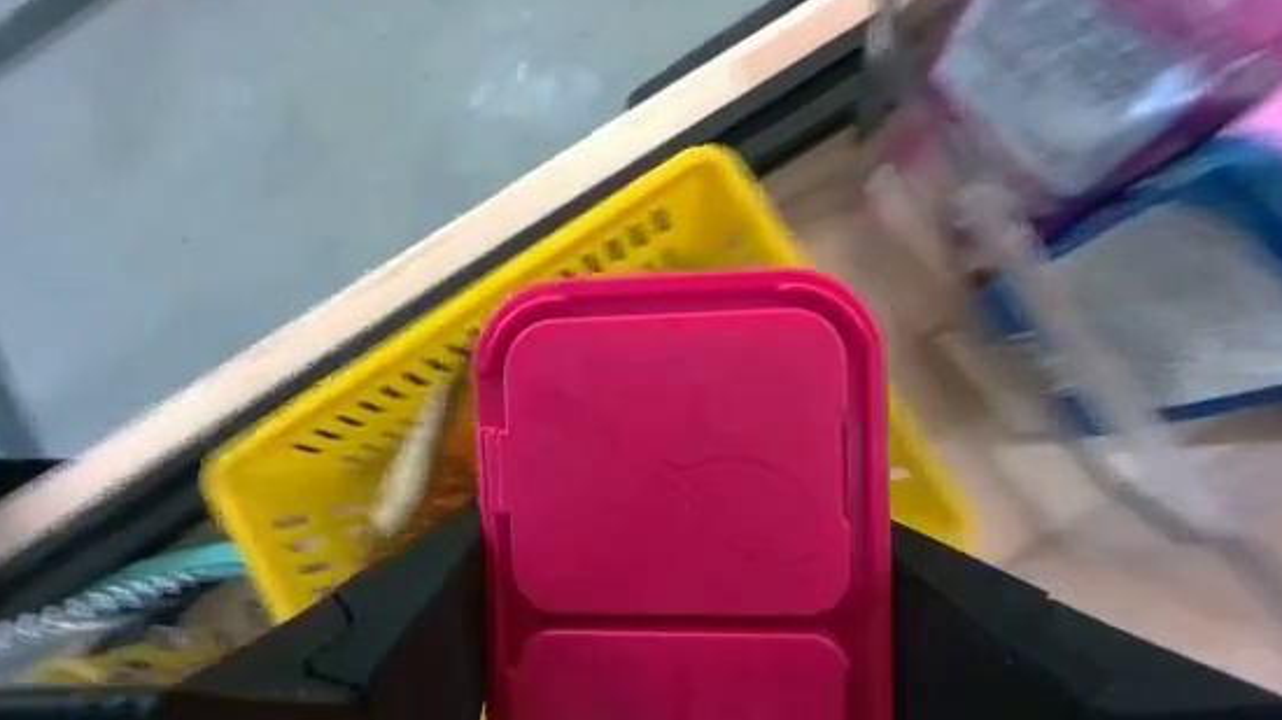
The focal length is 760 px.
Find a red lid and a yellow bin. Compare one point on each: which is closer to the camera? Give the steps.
Red lid: pixel (681, 390), depth ≈ 8.4 cm
Yellow bin: pixel (688, 220), depth ≈ 20.2 cm
Depths: 8.4 < 20.2
Closer to the camera: red lid
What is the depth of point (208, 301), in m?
1.157
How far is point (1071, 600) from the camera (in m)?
0.213
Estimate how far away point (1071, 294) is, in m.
0.125
